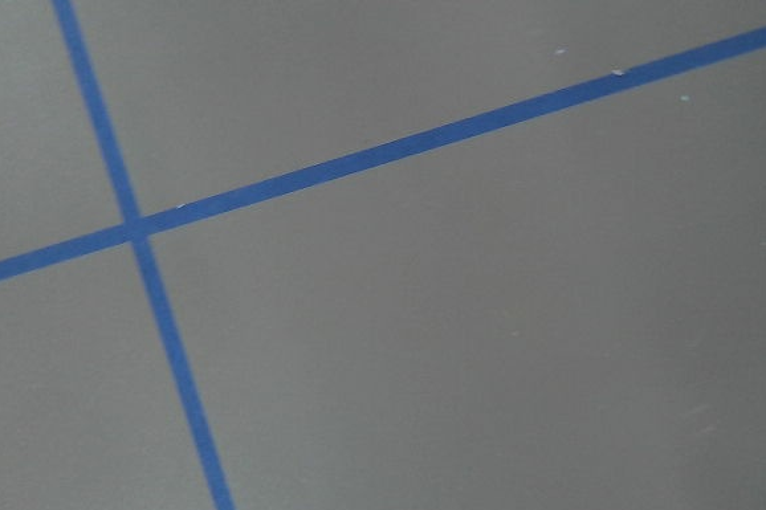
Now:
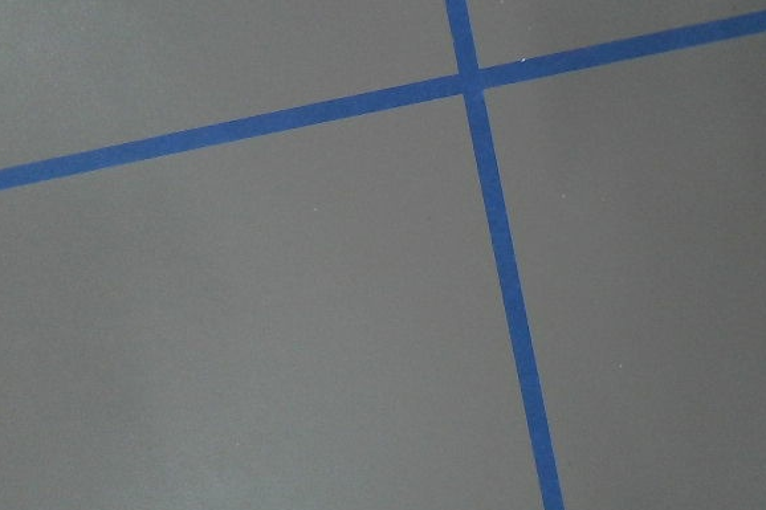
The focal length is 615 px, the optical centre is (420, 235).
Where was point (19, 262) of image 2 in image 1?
out of view
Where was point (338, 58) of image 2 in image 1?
[15, 219]
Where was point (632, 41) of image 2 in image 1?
[277, 180]
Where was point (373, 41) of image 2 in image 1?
[44, 201]
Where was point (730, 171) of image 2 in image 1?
[380, 289]
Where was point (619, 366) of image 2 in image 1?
[303, 478]
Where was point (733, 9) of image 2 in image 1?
[364, 143]
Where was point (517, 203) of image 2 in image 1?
[191, 336]
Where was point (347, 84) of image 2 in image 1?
[26, 241]
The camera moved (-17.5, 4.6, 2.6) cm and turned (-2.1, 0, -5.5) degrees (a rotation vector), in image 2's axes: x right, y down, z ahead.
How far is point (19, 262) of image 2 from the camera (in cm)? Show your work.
In image 1: out of view, so can't triangulate
Estimated depth ≈ 31.6 cm
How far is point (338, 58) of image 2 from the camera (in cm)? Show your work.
In image 1: (15, 219)
Lens distortion: small
Without the rotation = (15, 219) rotated by (2.1, 0, 5.5) degrees = (18, 158)
Parallax in x = 18 − 338 = -320 px
Pixels from centre = 18 − 420 = -402 px
Depth = (focal length × move right − pixels from centre × move ahead) ÷ parallax = (615 × (-17.5) − (-402) × 2.6) ÷ (-320) = (-10762.5 − (-1045.2)) ÷ (-320) = -9717.3 ÷ (-320) = 30.4 cm
